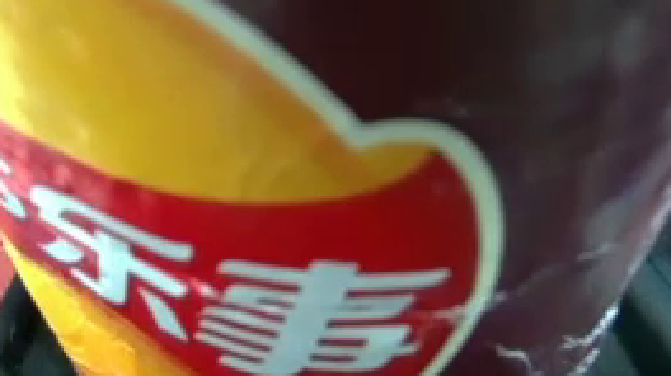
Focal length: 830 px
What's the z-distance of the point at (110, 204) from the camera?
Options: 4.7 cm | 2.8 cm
4.7 cm
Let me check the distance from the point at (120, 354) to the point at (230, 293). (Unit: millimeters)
15 mm
